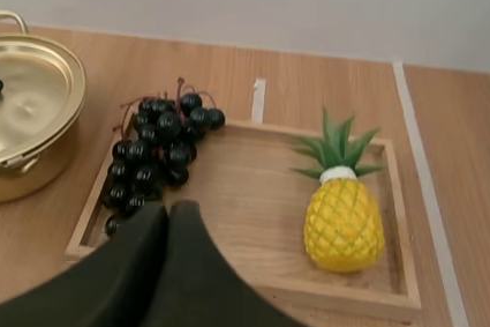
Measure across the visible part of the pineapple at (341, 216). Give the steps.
True size ≈ 11.3 cm
Edges: (337, 128), (345, 272)
Size in pixels = √((345 - 337)² + (272 - 128)²) = 144 px
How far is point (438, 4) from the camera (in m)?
0.488
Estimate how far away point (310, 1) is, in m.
0.507
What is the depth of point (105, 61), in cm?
53.4
